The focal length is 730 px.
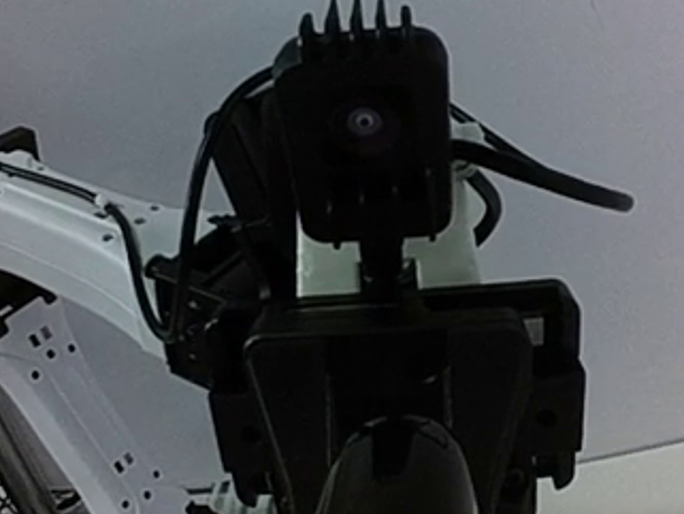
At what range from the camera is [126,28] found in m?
0.556

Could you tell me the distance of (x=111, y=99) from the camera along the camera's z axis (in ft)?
1.908

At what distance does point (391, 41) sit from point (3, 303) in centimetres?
38.7

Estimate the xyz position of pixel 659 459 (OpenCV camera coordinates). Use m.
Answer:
(0.311, 0.207, 0.665)

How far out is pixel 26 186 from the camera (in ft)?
1.279

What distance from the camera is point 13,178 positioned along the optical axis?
1.305ft

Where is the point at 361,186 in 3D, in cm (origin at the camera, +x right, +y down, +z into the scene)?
(0.4, -1.6, 16.2)

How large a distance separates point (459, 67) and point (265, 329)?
410 millimetres

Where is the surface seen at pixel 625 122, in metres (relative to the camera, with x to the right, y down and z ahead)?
(0.228, -0.106, 0.552)

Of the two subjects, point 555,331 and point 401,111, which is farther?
point 555,331

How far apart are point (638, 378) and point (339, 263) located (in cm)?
54.0

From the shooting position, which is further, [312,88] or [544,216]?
[544,216]

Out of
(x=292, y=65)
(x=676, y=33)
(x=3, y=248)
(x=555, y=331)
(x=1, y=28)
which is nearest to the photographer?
(x=292, y=65)

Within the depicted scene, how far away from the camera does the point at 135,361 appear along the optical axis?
705 millimetres

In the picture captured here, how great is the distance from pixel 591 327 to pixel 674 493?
18.4cm

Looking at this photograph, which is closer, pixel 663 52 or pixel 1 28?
pixel 663 52

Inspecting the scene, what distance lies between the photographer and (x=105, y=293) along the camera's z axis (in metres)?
0.357

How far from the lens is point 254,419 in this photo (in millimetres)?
207

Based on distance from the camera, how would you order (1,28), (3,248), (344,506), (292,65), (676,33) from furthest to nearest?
(1,28), (676,33), (3,248), (292,65), (344,506)

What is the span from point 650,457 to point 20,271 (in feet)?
1.951

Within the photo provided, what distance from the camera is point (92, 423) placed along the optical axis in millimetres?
482

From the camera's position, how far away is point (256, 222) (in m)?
0.289

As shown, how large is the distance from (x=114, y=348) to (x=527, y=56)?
0.472 m
